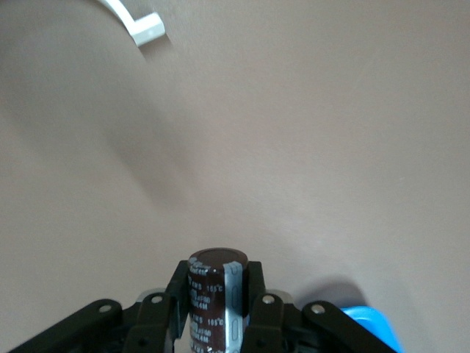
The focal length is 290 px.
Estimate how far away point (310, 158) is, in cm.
26.4
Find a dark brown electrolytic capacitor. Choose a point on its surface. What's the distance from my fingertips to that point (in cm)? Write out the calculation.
Where the fingertips would meet: at (219, 287), depth ≈ 16.4 cm
Dark brown electrolytic capacitor: at (208, 294), depth ≈ 12.9 cm
Forward = object depth - fingertip depth = 12.9 - 16.4 = -3.5 cm
Right of the fingertips ≈ -0.3 cm
Down from the fingertips ≈ -1.0 cm
Straight-line distance = √(forward² + right² + down²) = √((-3.5)² + (-0.3)² + (-1.0)²) = 3.7 cm
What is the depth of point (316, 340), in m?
0.103
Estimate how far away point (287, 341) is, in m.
0.107
